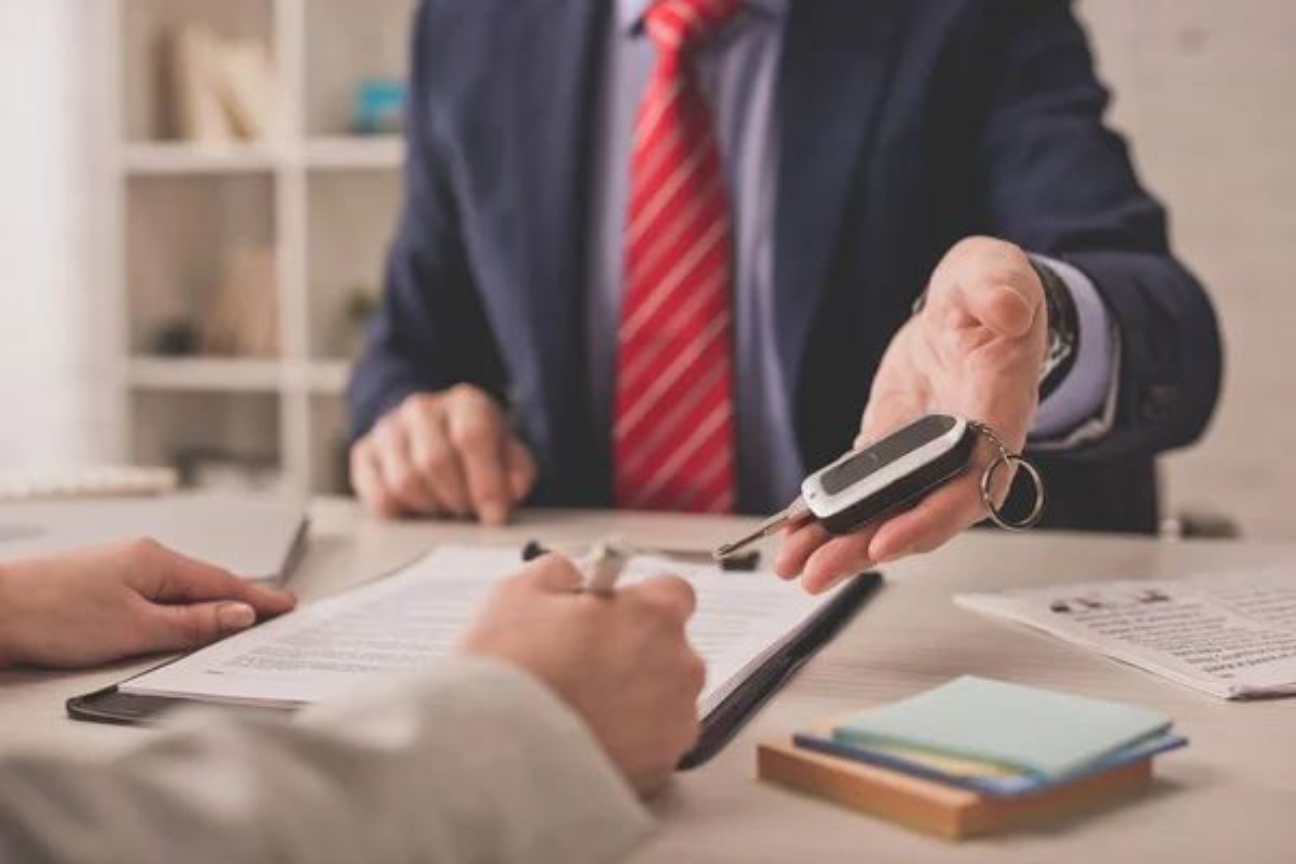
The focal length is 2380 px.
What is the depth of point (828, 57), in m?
1.388
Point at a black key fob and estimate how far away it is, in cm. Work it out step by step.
Position in the image: (888, 474)
Endpoints: (811, 513), (973, 430)
Span in pixels = √((973 − 811)² + (513 − 430)²) = 182 px
Actual span ≈ 7.1 cm
Depth = focal length × actual span ÷ span in pixels = 2380 × 7.1 ÷ 182 = 92.8 cm
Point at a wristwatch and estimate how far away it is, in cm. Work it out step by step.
Position in the image: (1055, 327)
Endpoints: (1029, 258), (1070, 370)
Span in pixels = √((1070 − 1029)² + (370 − 258)²) = 119 px
Actual span ≈ 5.6 cm
Depth = focal length × actual span ÷ span in pixels = 2380 × 5.6 ÷ 119 = 112.0 cm
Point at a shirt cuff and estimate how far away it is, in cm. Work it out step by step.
Position in the image: (1087, 361)
Endpoints: (1070, 430), (1089, 279)
Span in pixels = √((1089 − 1070)² + (430 − 279)²) = 152 px
Actual span ≈ 7.5 cm
Depth = focal length × actual span ÷ span in pixels = 2380 × 7.5 ÷ 152 = 117.4 cm
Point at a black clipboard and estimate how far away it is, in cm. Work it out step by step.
Position in the image: (707, 735)
Endpoints: (72, 716), (862, 605)
Span in pixels = √((862 − 72)² + (716 − 605)²) = 798 px
Actual span ≈ 29.0 cm
Depth = focal length × actual span ÷ span in pixels = 2380 × 29.0 ÷ 798 = 86.5 cm
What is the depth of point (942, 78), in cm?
137.1
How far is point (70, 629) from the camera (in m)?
0.925
